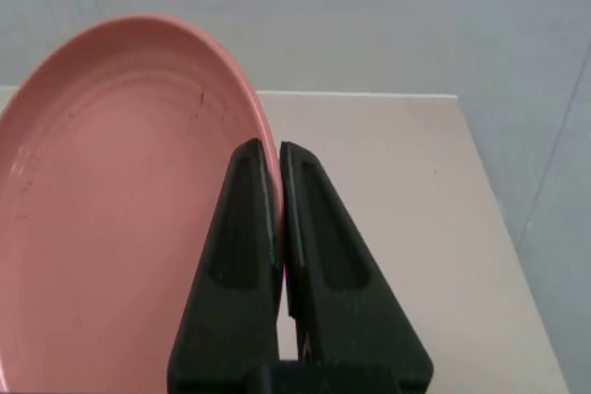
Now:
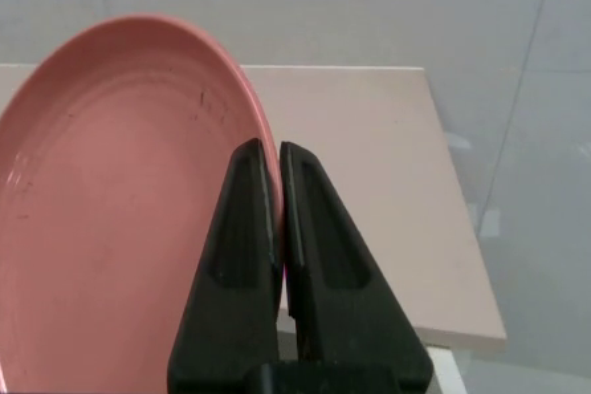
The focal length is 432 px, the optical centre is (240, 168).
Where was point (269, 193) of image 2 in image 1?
on the gripper
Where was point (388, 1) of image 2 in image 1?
[417, 21]
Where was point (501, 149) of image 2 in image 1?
[539, 177]
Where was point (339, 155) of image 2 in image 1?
[371, 210]
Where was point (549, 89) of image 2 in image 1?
out of view
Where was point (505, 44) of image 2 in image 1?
[549, 66]
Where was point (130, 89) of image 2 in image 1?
moved
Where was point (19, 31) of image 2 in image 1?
[4, 56]
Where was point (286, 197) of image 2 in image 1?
on the gripper
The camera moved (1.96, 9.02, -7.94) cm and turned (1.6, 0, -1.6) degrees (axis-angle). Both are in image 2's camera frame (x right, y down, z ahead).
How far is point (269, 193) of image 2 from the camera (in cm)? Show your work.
In image 1: it moves with the camera, so can't triangulate
Estimated depth ~ 10.6 cm
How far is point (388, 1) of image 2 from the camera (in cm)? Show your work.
In image 1: (417, 21)
Lens distortion: small
Without the rotation = (417, 21) rotated by (-1.6, 0, 1.6) degrees = (419, 39)
Disparity in y = 39 - 1 = 38 px
Pixels from centre = 39 - 168 = -129 px
Depth = (focal length * move down - pixels from centre * move ahead) / disparity = (432 * 9.02 - (-129) * (-7.94)) / 38 = (3896.64 - 1024.26) / 38 = 2872.38 / 38 = 75.6 cm
